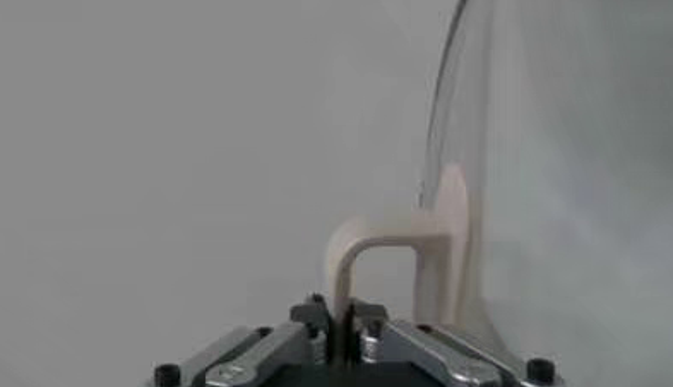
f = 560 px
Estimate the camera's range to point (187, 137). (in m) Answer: 0.538 metres
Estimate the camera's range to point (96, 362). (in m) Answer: 0.617 metres
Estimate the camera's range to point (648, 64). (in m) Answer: 0.287 metres
